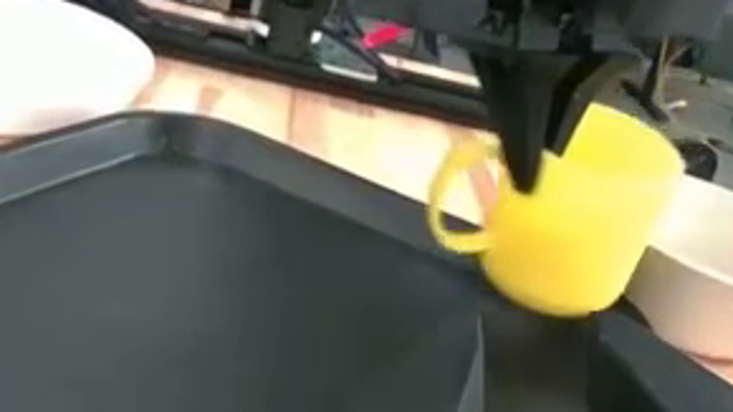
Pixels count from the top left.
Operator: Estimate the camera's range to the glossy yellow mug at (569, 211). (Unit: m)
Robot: around 0.39 m
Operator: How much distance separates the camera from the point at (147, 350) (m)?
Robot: around 0.36 m
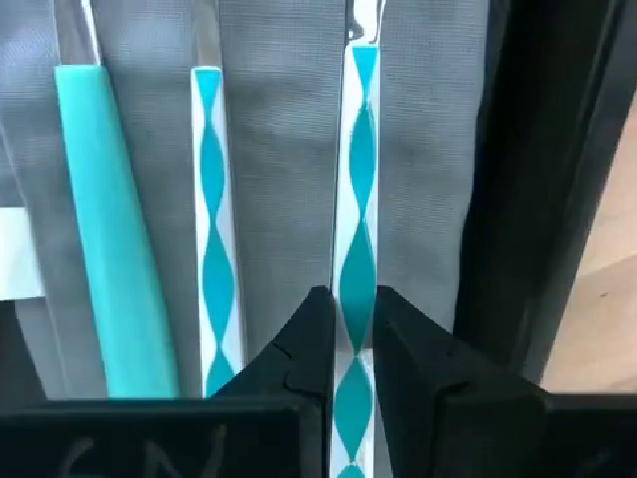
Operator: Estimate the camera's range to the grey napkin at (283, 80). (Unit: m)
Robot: around 0.10 m
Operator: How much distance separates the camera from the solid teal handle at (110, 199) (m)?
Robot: around 0.10 m
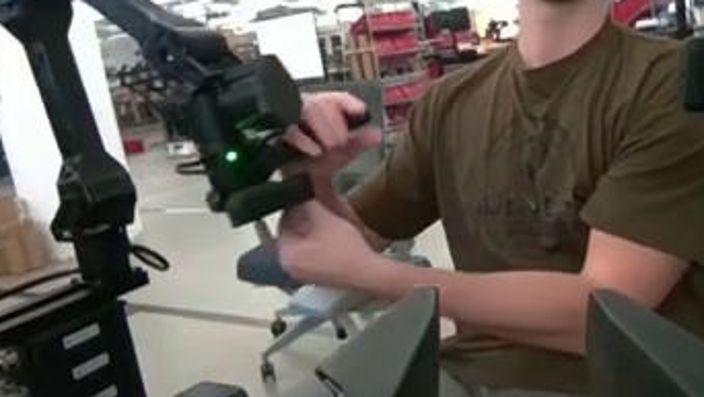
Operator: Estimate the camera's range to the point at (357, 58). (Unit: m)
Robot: around 4.26 m
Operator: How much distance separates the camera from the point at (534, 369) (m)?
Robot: around 0.63 m
